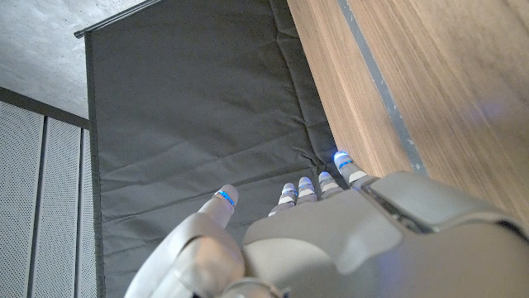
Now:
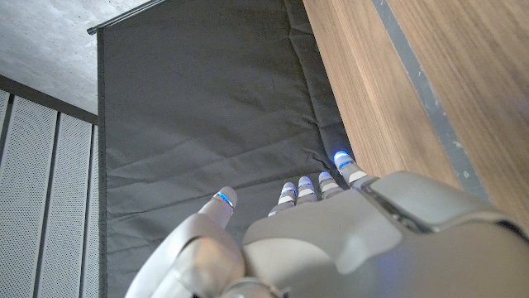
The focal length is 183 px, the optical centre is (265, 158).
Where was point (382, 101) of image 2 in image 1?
[357, 103]
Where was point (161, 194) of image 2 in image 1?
[156, 195]
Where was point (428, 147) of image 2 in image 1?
[392, 144]
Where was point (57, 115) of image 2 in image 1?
[44, 120]
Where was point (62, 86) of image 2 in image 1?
[48, 90]
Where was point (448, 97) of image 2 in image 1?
[402, 103]
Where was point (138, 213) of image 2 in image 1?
[134, 214]
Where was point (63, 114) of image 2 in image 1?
[50, 119]
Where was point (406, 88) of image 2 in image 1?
[373, 93]
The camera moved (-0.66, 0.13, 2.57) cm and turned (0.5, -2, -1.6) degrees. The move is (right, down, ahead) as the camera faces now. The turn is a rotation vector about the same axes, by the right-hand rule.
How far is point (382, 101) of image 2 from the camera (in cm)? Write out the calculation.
In image 1: (357, 103)
Lens distortion: small
Corrected for the turn = (357, 103) rotated by (-0.5, 2, 1.6) degrees = (366, 106)
Disparity in x = 366 - 382 = -16 px
Pixels from centre = 366 - 265 = 101 px
Depth = (focal length * move right - pixels from centre * move ahead) / disparity = (183 * (-0.66) - 101 * 2.57) / (-16) = (-120.78 - 259.57) / (-16) = -380.35 / (-16) = 23.8 cm
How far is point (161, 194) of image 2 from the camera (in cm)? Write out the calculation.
In image 1: (156, 195)
Lens distortion: small
Corrected for the turn = (156, 195) rotated by (-0.5, 2, 1.6) degrees = (163, 193)
Disparity in x = 163 - 161 = 2 px, too small to triangulate
Depth by eye: about 58.5 cm
